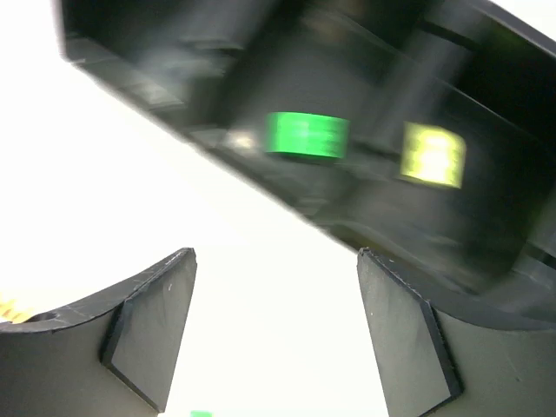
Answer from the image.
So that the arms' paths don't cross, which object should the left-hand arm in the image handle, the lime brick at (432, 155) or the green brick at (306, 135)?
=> The green brick.
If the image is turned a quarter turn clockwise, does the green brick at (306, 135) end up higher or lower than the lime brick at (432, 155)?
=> Higher.
